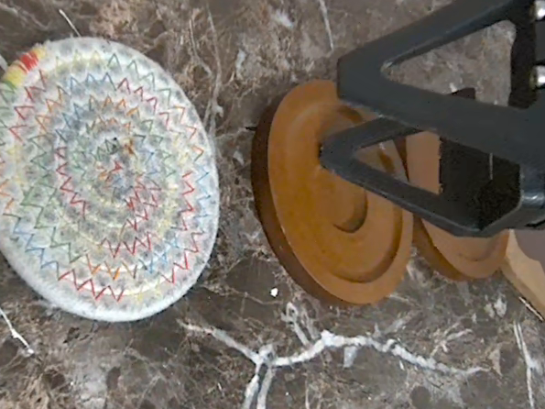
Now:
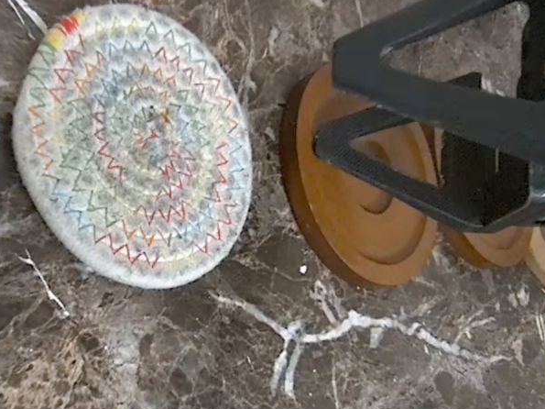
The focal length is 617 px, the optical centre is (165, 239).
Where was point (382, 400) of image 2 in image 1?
out of view
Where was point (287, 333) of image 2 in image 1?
[258, 357]
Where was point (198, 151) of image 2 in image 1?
[163, 181]
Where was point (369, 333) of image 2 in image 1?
[343, 352]
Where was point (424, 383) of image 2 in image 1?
[400, 399]
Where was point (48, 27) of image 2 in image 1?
[7, 64]
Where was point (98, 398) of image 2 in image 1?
out of view
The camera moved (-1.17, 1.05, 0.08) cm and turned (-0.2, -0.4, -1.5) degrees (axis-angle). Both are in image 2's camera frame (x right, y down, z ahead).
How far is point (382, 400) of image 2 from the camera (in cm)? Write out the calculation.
In image 1: out of view, so can't triangulate
Depth ≈ 29.7 cm
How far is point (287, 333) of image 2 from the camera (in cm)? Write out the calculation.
In image 1: (258, 357)
Lens distortion: small, but non-square pixels can throw off triangulation
Depth ≈ 27.0 cm
